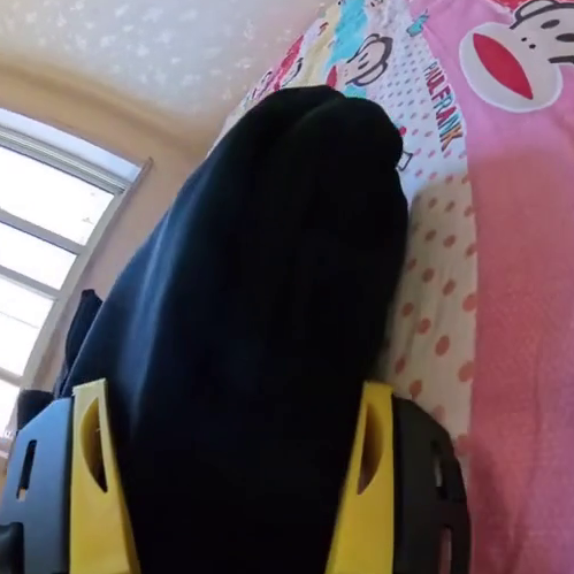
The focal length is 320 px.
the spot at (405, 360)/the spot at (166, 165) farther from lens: spot at (166, 165)
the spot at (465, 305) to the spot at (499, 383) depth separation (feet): 0.1
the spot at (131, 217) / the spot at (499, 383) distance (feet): 5.7
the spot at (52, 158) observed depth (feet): 5.1
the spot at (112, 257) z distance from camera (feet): 4.7
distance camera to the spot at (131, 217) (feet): 5.1
